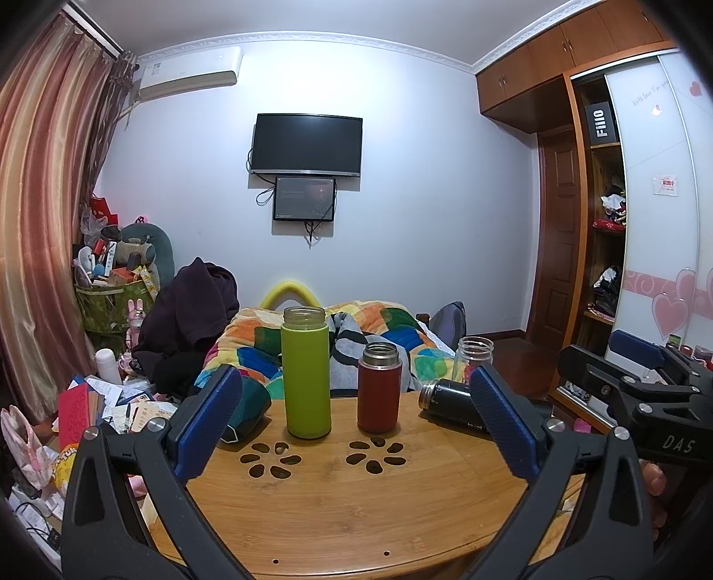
Edge to edge, the green bottle at column 305, row 333 spans 5.9 centimeters.
From the viewpoint of this photo, the red bottle at column 379, row 363 is 34.8 centimeters away.
